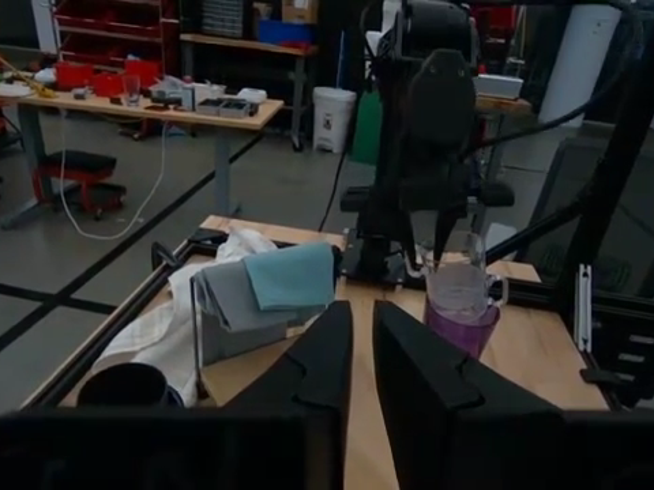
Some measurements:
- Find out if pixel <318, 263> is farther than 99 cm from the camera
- Nope.
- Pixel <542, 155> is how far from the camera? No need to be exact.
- 522 cm.
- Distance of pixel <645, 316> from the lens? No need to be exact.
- 83 cm.
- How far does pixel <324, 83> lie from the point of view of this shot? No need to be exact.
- 557 cm.
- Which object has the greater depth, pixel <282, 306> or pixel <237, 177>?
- Pixel <237, 177>.
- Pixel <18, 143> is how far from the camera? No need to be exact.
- 424 cm.
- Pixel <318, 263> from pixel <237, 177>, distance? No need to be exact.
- 382 cm.
